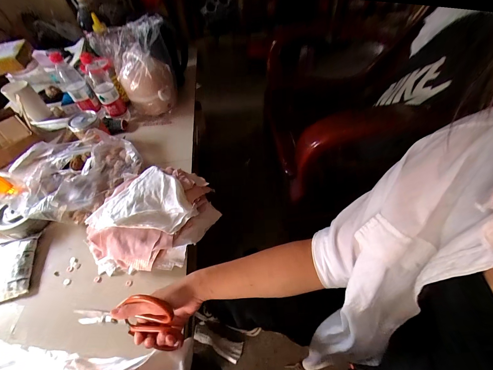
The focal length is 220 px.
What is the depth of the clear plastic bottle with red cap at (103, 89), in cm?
72.9
